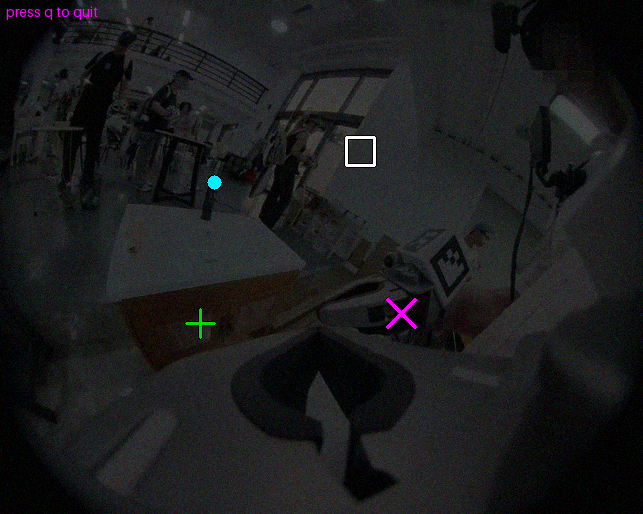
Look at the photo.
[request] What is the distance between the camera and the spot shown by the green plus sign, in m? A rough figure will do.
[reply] around 0.36 m
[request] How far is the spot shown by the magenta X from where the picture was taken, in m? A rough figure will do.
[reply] around 0.16 m
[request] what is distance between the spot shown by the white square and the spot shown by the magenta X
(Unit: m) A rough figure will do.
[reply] around 2.87 m
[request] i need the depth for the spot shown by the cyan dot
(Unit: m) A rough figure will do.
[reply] around 0.45 m
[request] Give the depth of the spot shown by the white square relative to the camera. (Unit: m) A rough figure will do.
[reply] around 2.26 m
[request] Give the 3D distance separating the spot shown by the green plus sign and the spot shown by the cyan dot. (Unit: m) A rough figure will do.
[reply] around 0.48 m
